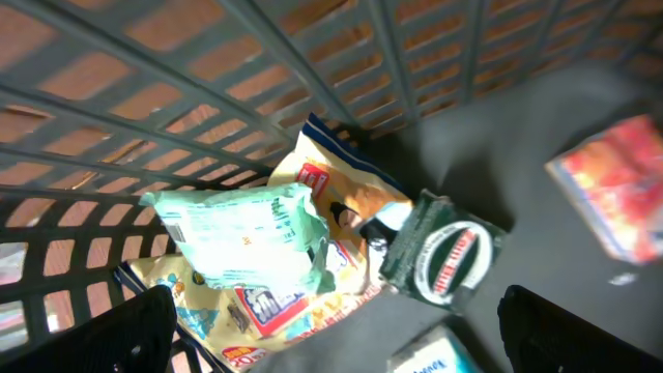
Relative to the gripper's fingertips, which is farther away, the pale green packet @ (243,233) or the round label @ (445,254)?
Answer:
The round label
Which of the yellow snack bag @ (346,192) and the red-orange packet @ (616,187) is the closer one to the gripper's fingertips?
Answer:
The yellow snack bag
